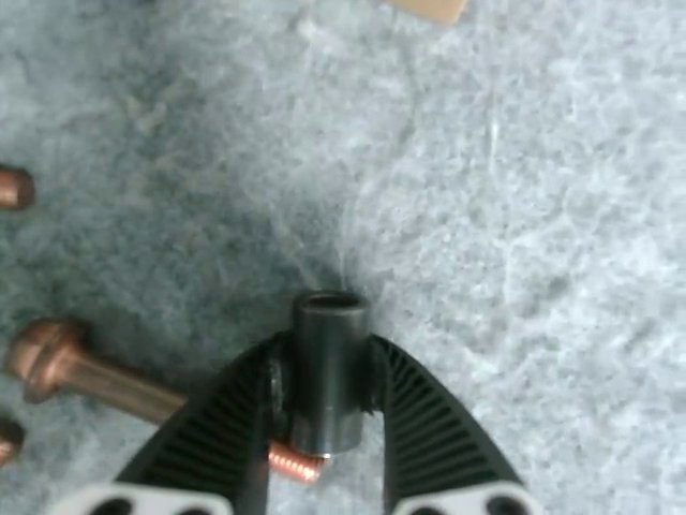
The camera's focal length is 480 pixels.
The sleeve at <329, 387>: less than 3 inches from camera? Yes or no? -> no
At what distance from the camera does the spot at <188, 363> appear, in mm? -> about 119 millimeters
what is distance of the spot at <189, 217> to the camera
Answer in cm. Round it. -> about 12 centimeters
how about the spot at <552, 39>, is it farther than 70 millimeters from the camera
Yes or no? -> yes
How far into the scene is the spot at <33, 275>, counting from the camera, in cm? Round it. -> about 12 centimeters
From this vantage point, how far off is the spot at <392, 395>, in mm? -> about 99 millimeters
